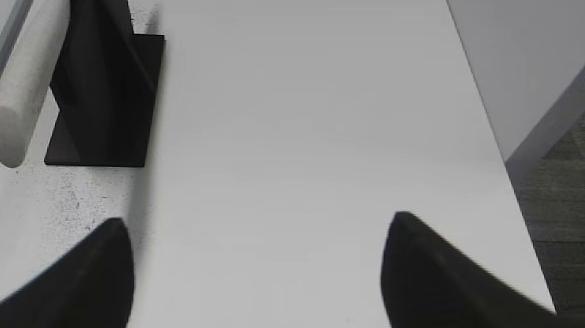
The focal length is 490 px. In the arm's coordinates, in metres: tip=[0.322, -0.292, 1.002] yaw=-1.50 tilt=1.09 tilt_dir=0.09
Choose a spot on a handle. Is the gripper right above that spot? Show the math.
Handle: pixel (29, 72)
Where the gripper would land: below the picture
Error right in the picture ~ -0.121 m
Error up in the picture ~ 0.141 m
Picture right, in the arm's axes = (cos(yaw), sin(yaw)) = (cos(-1.50), sin(-1.50)) = (0.071, -0.997)
Picture up, in the arm's axes = (-sin(yaw), cos(yaw)) = (0.997, 0.071)
Move = error right * picture right + error up * picture up = -0.121 * (0.071, -0.997) + 0.141 * (0.997, 0.071) = (0.132, 0.131) m
Goal = tip + move = (0.322, -0.292) + (0.132, 0.131) = (0.454, -0.161) m
Distance to move = sqrt(0.132**2 + 0.131**2) = 0.186 m
Lined up (within 0.02 m)? 0.186 >= 0.02, so no
